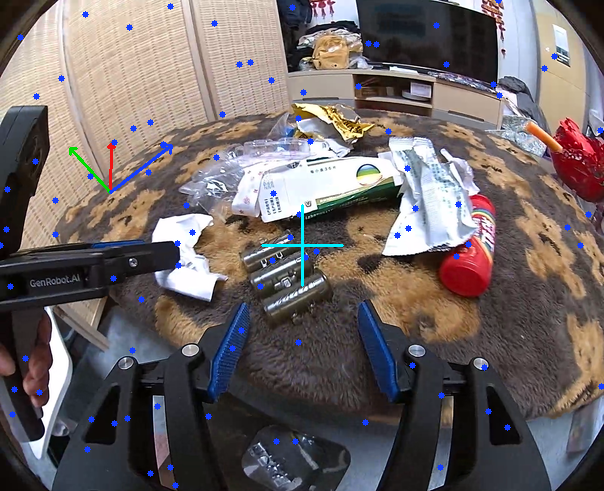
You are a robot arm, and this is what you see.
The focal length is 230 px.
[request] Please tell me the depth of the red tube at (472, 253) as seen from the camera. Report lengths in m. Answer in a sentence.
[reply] The red tube at (472, 253) lies at roughly 0.111 meters from the camera.
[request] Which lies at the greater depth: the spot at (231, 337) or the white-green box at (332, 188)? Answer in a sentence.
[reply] Of the spot at (231, 337) and the white-green box at (332, 188), the more remote from the camera is the white-green box at (332, 188).
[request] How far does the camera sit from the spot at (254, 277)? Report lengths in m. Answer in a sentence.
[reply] The z-distance from the camera to the spot at (254, 277) is 0.141 meters.
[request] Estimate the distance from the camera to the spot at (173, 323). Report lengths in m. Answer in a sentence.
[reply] The distance between the lens and the spot at (173, 323) is 0.141 meters.
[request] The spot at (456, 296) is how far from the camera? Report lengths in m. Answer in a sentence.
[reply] From the viewpoint of this photo, the spot at (456, 296) is 0.121 meters away.
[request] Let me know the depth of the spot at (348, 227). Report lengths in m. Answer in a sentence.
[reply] The distance between the lens and the spot at (348, 227) is 0.178 meters.
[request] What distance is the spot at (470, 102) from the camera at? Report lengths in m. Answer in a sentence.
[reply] Looking through the camera, the spot at (470, 102) is about 0.906 meters away.
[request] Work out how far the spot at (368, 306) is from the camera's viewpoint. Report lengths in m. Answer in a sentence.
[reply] Judging by eye, the spot at (368, 306) is 0.108 meters from the camera.
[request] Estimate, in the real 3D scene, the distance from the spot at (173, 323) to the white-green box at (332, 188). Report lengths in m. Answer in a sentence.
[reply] The 3D distance between the spot at (173, 323) and the white-green box at (332, 188) comes to 0.156 meters.
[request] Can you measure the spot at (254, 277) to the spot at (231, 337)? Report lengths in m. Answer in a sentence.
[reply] Taking depth into account, the spot at (254, 277) and the spot at (231, 337) are 0.056 meters apart.
